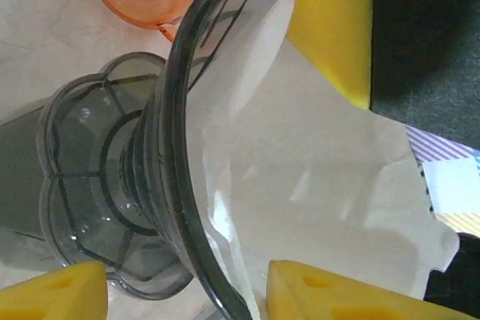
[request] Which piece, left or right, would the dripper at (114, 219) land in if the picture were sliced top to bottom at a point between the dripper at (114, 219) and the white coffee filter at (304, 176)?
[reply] left
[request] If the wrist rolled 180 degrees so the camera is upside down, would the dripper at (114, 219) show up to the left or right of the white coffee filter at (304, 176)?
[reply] right
